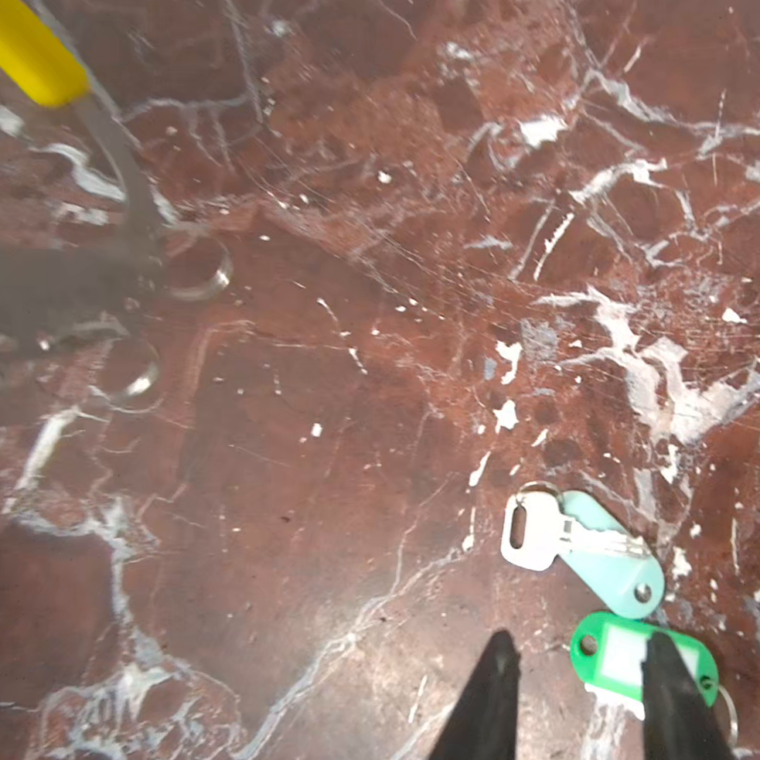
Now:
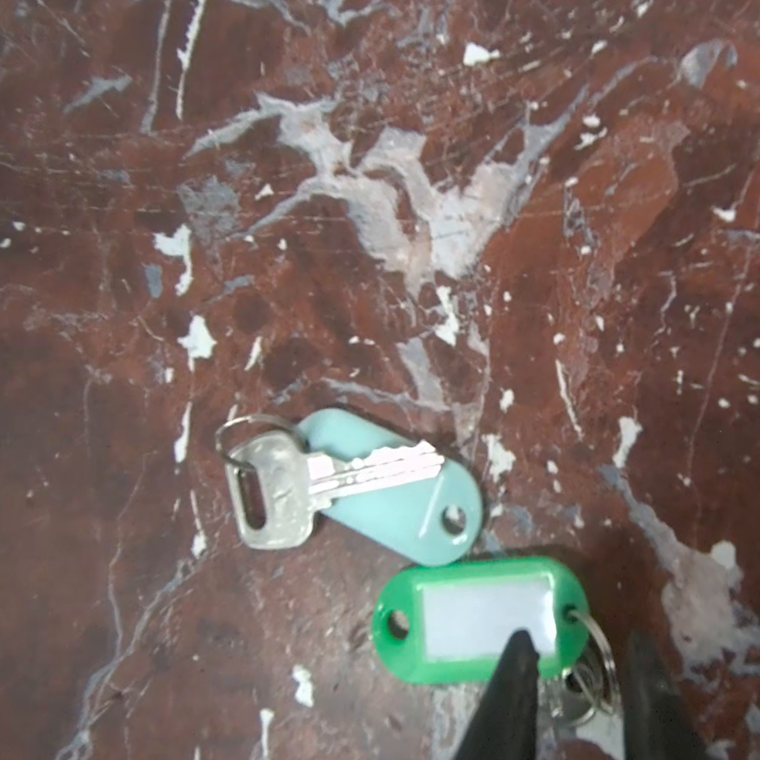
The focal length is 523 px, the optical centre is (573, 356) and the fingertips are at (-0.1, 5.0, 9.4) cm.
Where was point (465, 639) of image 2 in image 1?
[630, 671]
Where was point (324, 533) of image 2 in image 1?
[554, 568]
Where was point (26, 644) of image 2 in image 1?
[332, 561]
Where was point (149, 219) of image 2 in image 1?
[497, 331]
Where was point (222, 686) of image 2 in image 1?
[455, 640]
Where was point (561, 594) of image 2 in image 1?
[702, 667]
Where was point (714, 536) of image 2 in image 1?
out of view
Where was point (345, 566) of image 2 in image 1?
[560, 594]
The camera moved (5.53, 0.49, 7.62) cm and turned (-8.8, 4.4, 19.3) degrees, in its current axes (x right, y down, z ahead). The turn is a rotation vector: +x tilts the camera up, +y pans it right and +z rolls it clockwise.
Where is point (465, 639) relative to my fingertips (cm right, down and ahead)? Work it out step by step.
Match in image 1: (630, 671)
Lens distortion: small
Corrected for the turn = (630, 671) rotated by (8.8, -4.4, -19.3) degrees = (667, 542)
Disparity in x = 667 - 465 = 202 px
Pixels from centre = 667 - 573 = 94 px
Depth = (focal length * move right - pixels from centre * move ahead) / disparity = (523 * 5.53 - 94 * 7.62) / 202 = (2892.19 - 716.28) / 202 = 2175.91 / 202 = 10.8 cm
Right of the camera ≈ -2.2 cm
Down from the camera ≈ 5.5 cm
Offset = (right, down, depth) - fingertips = (-2.2, 5.5, 10.8) - (-0.1, 5.0, 9.4) = (-2.1, 0.5, 1.4) cm
Is that point where the fingertips would close? maybe
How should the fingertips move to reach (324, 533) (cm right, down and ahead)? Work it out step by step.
Match in image 1: (554, 568)
Lens distortion: small
Corrected for the turn = (554, 568) rotated by (8.8, -4.4, -19.3) degrees = (571, 482)
Disparity in x = 571 - 324 = 247 px
Pixels from centre = 571 - 573 = -2 px
Depth = (focal length * move right - pixels from centre * move ahead) / disparity = (523 * 5.53 - (-2) * 7.62) / 247 = (2892.19 - (-15.24)) / 247 = 2907.43 / 247 = 11.8 cm
Right of the camera ≈ -5.6 cm
Down from the camera ≈ 3.7 cm
Offset = (right, down, depth) - fingertips = (-5.6, 3.7, 11.8) - (-0.1, 5.0, 9.4) = (-5.5, -1.3, 2.4) cm
Is that point where the fingertips would close? no
